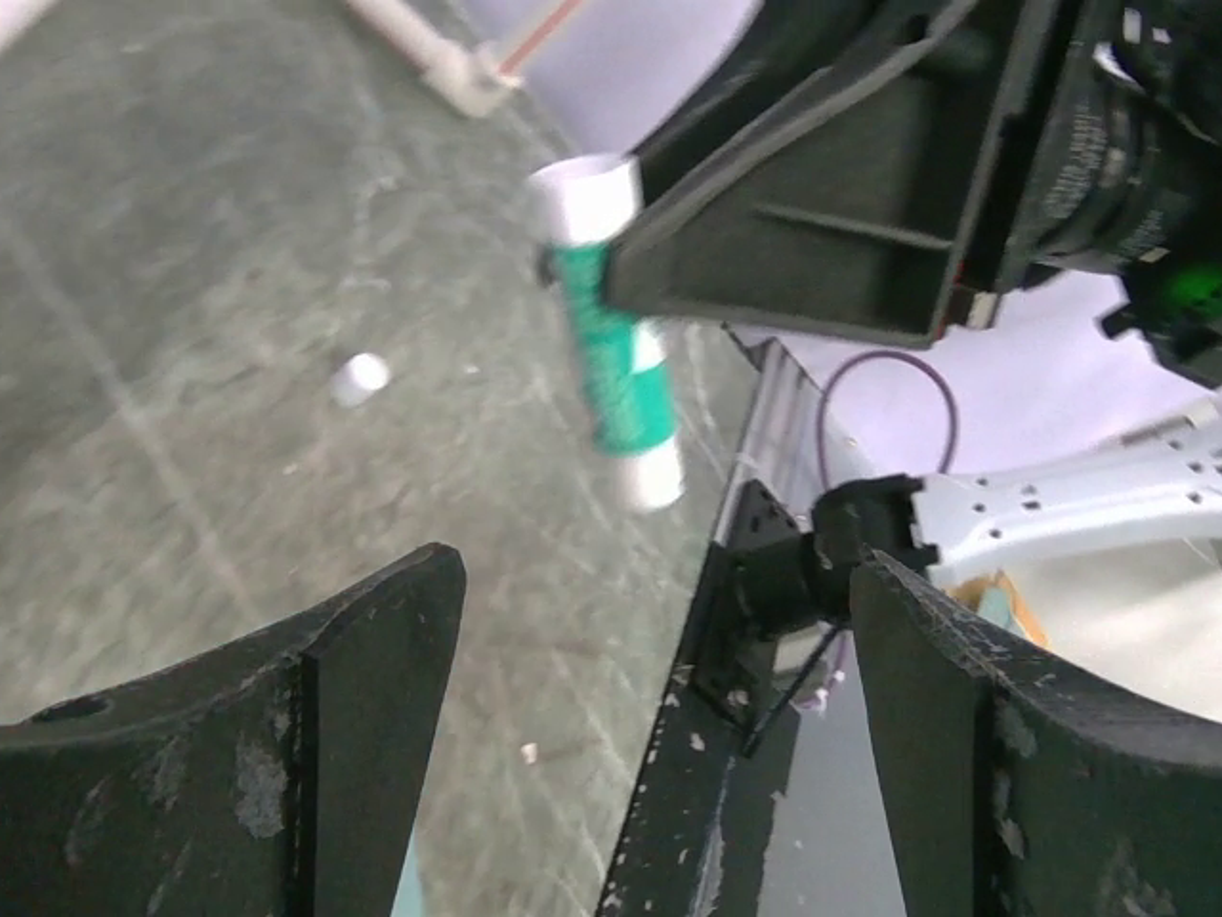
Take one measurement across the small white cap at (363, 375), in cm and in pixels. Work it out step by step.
Physical size ≈ 3.2 cm
Endpoints: (333, 398), (385, 359)
Apparent size = √((385 - 333)² + (398 - 359)²) = 65 px
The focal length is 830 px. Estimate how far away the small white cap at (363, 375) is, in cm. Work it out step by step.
Distance = focal length · physical size / apparent size = 830 · 3.2 / 65 = 40.9 cm
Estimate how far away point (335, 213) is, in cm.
45.2
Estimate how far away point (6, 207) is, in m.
0.33
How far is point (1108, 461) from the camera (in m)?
0.48
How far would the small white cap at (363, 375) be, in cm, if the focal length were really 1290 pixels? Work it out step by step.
Distance = focal length · physical size / apparent size = 1290 · 3.2 / 65 = 63.5 cm
